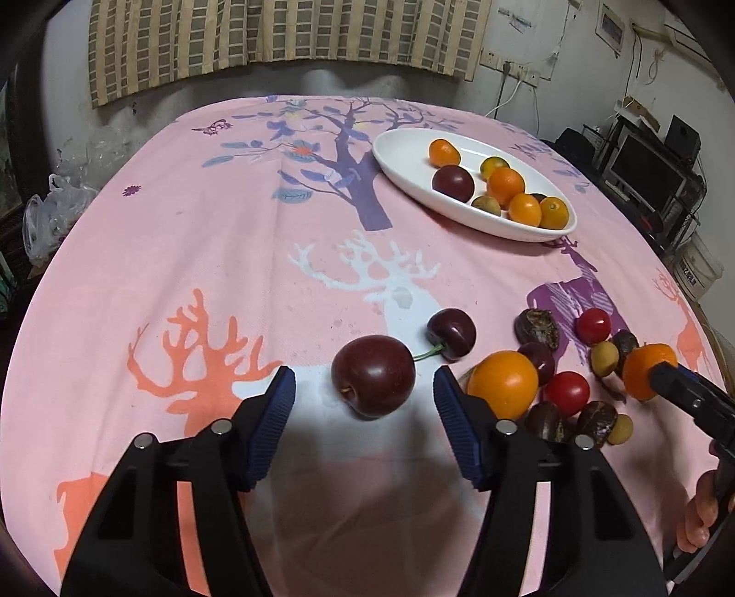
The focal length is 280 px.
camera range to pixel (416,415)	5.4 inches
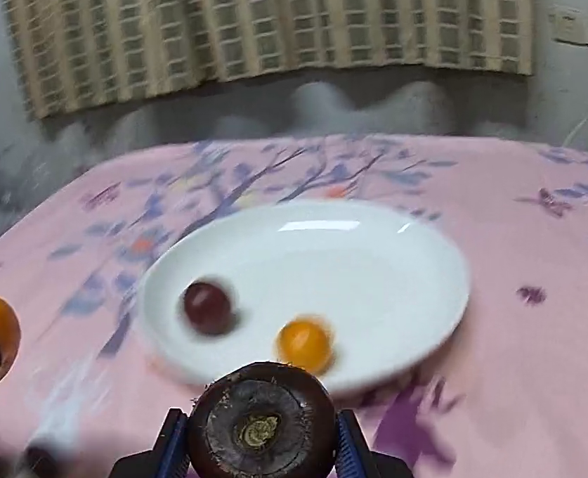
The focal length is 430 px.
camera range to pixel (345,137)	26.9 inches
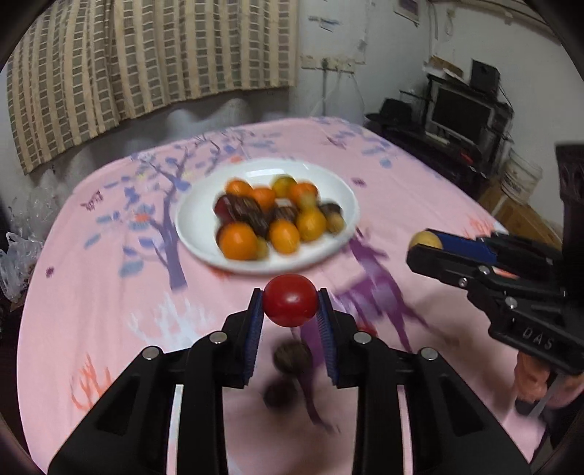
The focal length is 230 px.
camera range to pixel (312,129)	23.8 inches
